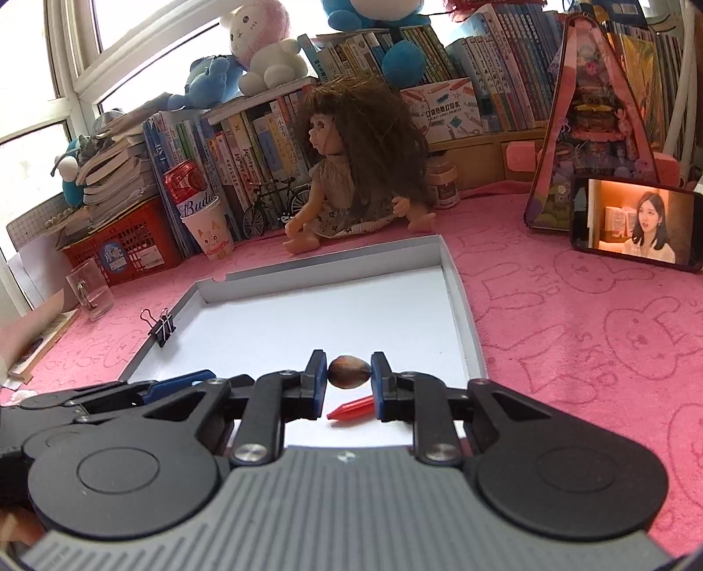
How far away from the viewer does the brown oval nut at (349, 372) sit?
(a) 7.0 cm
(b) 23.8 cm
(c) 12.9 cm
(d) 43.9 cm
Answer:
(c)
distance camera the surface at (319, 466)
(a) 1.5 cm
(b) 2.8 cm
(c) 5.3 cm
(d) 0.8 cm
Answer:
(c)
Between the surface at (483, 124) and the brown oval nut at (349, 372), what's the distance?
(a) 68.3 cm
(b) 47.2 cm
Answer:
(b)
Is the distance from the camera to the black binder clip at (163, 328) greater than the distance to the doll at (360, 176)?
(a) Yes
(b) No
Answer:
(b)
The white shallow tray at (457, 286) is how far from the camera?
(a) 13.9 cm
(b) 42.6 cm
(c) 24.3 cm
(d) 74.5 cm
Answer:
(c)
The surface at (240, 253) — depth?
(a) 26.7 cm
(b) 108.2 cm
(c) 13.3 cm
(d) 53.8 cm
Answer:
(d)
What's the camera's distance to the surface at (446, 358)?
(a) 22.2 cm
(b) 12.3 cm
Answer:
(a)
